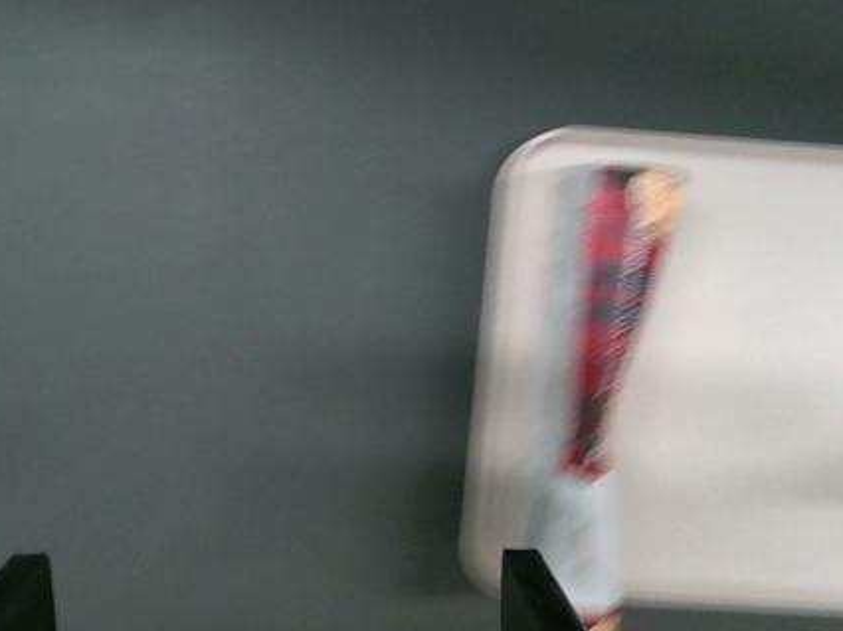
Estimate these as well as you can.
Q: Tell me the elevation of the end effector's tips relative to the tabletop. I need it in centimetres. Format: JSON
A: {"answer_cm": 27.0}
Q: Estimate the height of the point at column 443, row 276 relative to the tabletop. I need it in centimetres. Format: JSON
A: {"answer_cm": 0.0}
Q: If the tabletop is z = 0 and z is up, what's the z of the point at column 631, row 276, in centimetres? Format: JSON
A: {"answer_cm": 5.9}
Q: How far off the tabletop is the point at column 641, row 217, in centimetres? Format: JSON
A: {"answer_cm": 6.5}
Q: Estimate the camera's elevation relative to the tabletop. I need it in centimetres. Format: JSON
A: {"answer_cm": 42.6}
